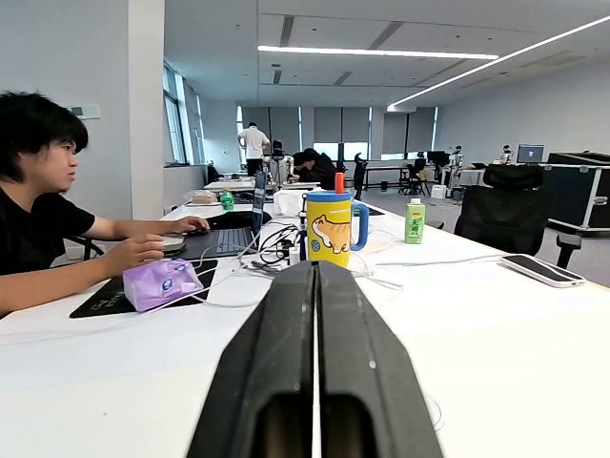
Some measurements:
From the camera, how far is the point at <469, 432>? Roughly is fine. 11 inches
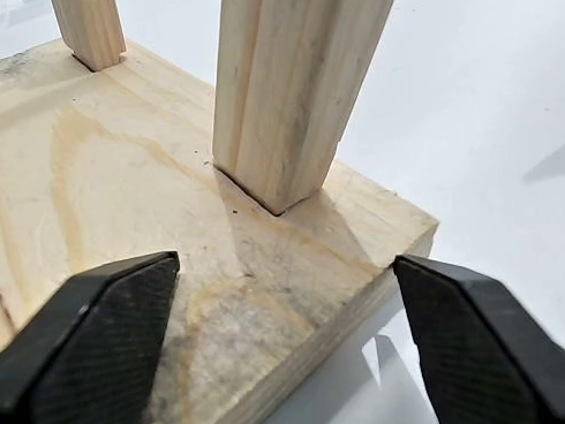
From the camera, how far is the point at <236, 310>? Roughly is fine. 4 inches
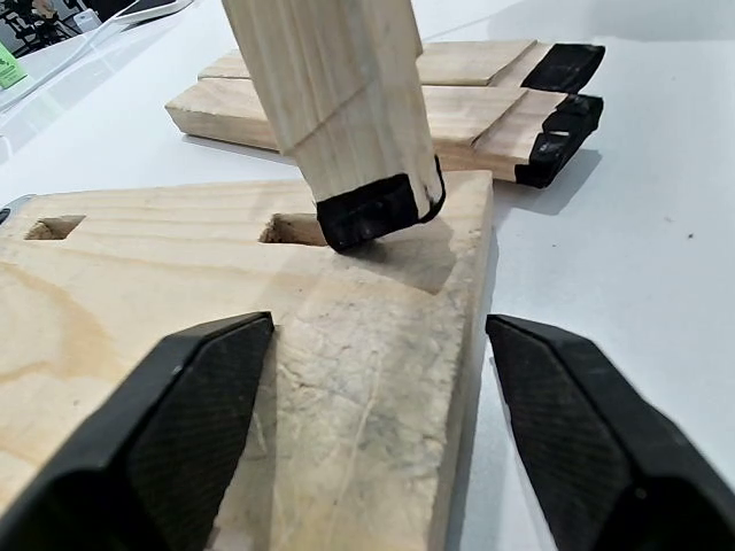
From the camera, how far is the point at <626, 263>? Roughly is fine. 4 inches
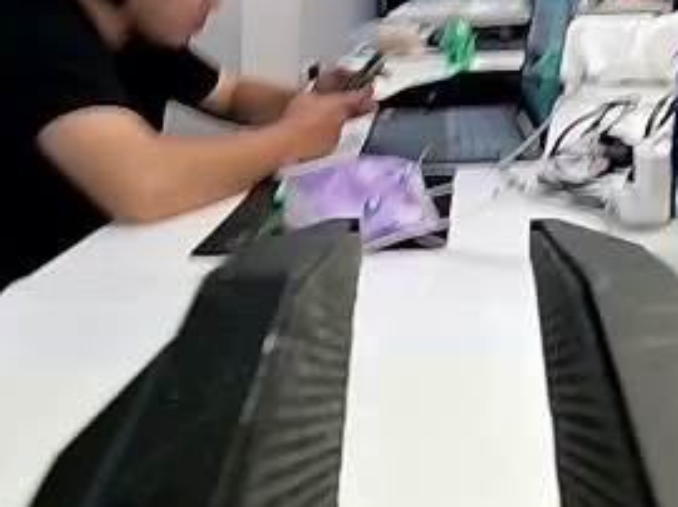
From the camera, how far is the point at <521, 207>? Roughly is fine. 30 inches
